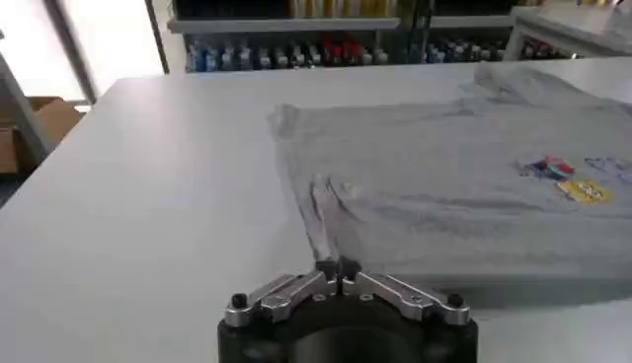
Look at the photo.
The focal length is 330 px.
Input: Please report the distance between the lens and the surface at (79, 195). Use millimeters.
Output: The distance between the lens and the surface at (79, 195) is 322 mm.
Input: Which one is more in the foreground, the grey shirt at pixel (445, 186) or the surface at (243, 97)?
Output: Comparing the grey shirt at pixel (445, 186) and the surface at (243, 97), the smaller distance from the camera belongs to the grey shirt at pixel (445, 186).
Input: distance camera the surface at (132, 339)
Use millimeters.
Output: Relative to the camera, the surface at (132, 339) sits at a depth of 209 mm.
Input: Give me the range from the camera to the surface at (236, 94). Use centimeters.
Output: The z-distance from the camera to the surface at (236, 94) is 52.2 cm.
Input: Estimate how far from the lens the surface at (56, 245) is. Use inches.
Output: In this image, the depth of the surface at (56, 245) is roughly 10.7 in.
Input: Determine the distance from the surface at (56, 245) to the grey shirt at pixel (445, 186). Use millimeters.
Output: Measured in 3D, the distance from the surface at (56, 245) to the grey shirt at pixel (445, 186) is 354 mm.
